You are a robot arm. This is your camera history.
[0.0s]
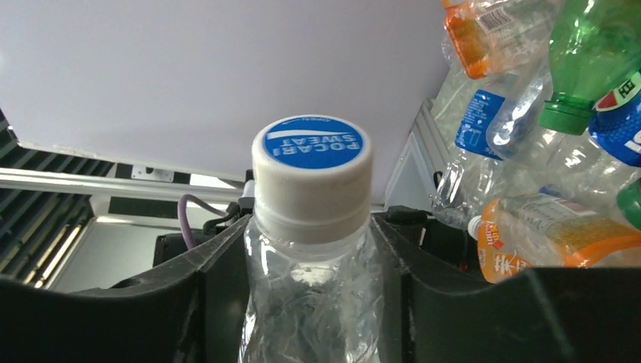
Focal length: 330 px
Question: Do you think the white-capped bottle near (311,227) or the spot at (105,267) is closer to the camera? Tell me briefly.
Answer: It looks like the white-capped bottle near (311,227) is nearer.

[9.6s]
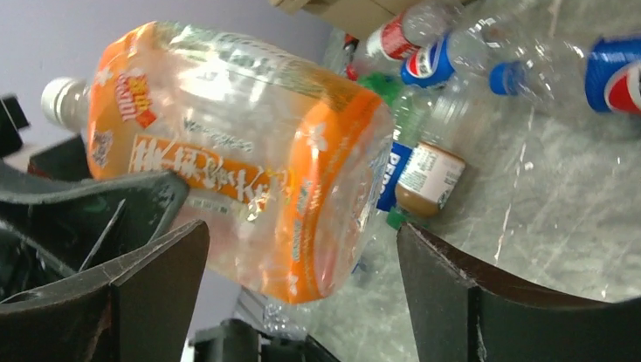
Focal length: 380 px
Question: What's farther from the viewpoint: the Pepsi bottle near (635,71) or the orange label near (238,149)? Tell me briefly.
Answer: The Pepsi bottle is farther.

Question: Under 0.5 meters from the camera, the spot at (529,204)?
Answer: Yes.

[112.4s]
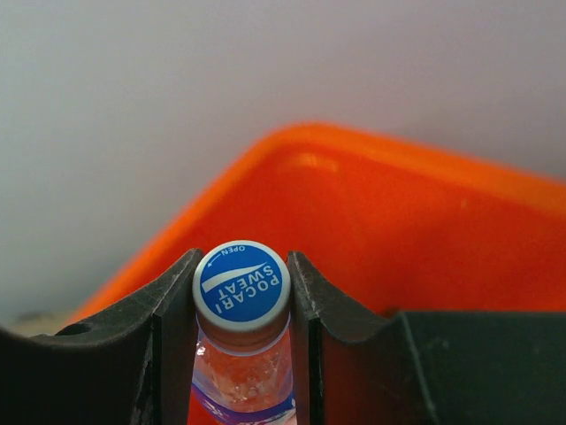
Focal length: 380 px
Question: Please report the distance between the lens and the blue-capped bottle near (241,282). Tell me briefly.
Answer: It's 0.115 meters away.

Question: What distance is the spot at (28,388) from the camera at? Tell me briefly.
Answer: Roughly 0.042 meters.

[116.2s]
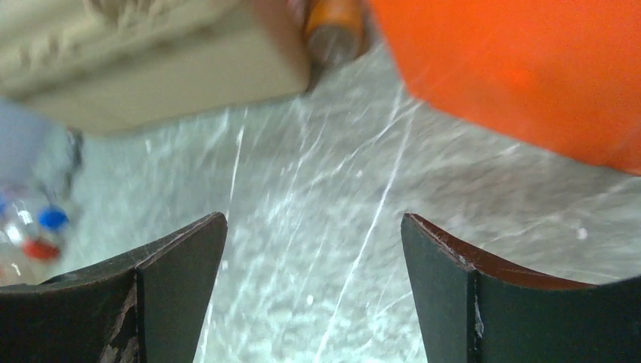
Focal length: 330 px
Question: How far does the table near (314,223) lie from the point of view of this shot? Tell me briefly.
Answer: Estimated at 0.336 meters.

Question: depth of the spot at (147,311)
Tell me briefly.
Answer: I'd say 0.086 meters.

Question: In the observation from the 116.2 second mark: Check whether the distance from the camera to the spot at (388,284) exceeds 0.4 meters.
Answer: No.

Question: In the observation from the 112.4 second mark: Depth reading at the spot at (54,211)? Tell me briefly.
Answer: The camera is 0.443 meters from the spot at (54,211).

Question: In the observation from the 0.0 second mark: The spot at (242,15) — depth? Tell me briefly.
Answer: Close to 0.516 meters.

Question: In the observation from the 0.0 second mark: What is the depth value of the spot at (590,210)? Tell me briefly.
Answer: It's about 0.250 meters away.

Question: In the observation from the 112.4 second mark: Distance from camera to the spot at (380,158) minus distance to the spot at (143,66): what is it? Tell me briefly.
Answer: Looks like -0.070 meters.

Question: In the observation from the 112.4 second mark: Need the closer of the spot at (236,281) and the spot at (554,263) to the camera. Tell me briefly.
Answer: Looks like the spot at (236,281).

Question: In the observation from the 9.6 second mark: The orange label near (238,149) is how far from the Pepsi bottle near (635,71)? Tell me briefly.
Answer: They're about 0.245 meters apart.

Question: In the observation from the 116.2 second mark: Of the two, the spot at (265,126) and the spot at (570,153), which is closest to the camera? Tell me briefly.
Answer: The spot at (570,153).

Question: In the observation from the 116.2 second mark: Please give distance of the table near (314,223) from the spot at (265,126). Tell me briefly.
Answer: About 0.153 meters.

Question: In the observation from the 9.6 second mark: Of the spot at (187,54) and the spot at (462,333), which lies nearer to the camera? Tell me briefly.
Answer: The spot at (462,333) is closer to the camera.

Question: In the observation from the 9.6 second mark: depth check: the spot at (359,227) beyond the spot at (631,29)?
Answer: No.

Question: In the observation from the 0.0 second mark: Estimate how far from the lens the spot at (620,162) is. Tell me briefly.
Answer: Depth: 0.269 meters.

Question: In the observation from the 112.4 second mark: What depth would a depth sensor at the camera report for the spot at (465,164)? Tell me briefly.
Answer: Close to 0.225 meters.

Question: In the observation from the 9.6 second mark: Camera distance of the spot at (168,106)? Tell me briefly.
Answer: Around 0.171 meters.

